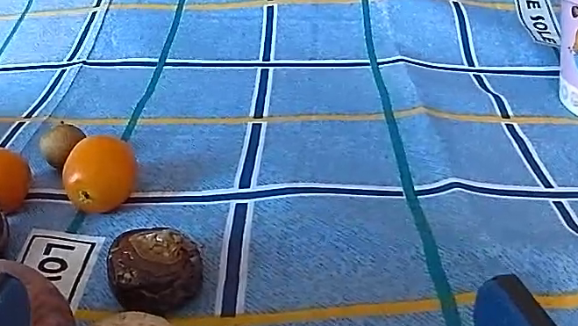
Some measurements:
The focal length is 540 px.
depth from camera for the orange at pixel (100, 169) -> roughly 23.9 cm
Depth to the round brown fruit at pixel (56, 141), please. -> roughly 27.7 cm
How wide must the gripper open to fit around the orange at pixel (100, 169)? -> roughly 3.5 cm
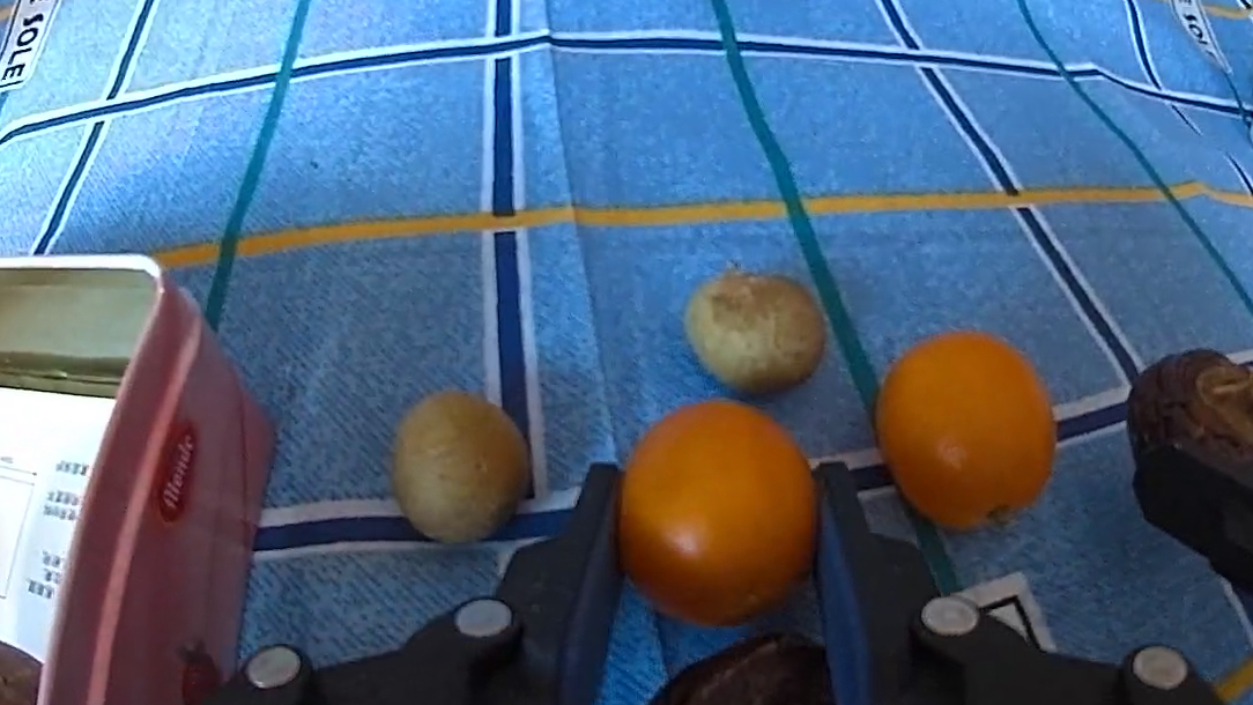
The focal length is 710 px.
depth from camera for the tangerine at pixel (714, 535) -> roughly 9.9 cm
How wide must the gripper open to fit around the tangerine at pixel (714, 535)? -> roughly 3.1 cm
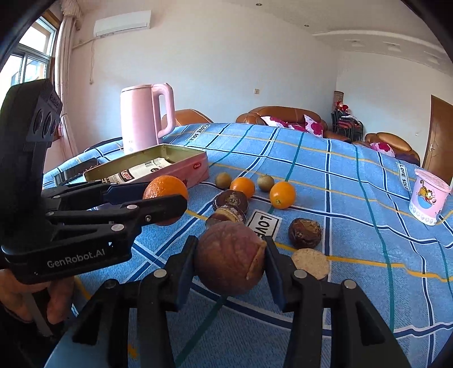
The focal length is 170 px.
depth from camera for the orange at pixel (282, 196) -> roughly 21.2 cm
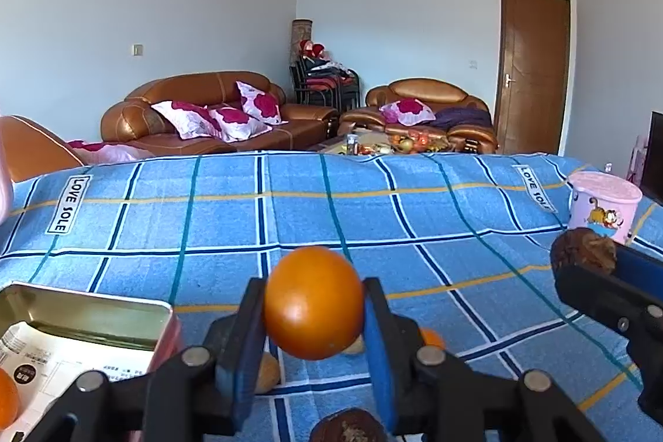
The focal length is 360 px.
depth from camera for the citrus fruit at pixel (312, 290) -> roughly 10.3 cm
